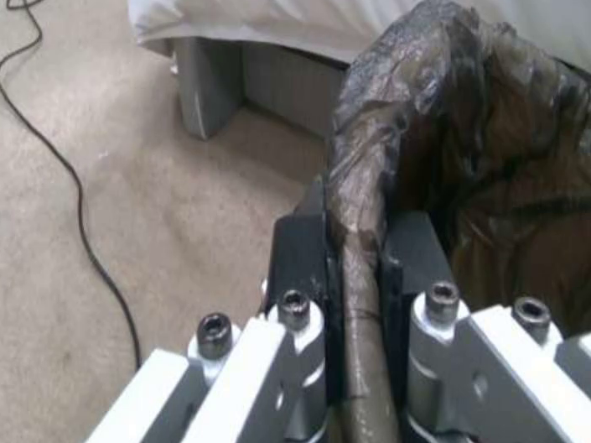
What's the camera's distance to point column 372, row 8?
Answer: about 49.6 cm
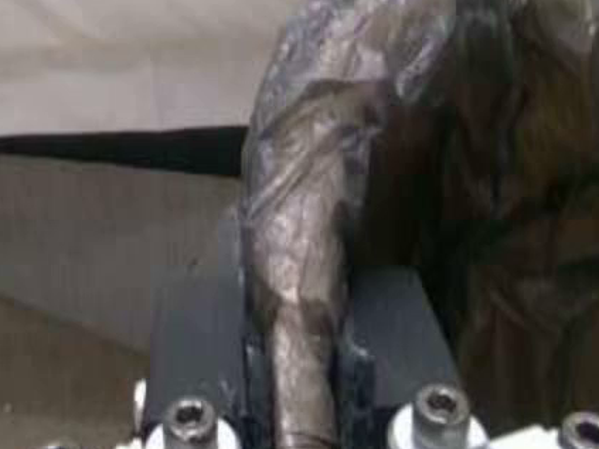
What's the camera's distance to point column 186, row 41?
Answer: about 32.8 cm
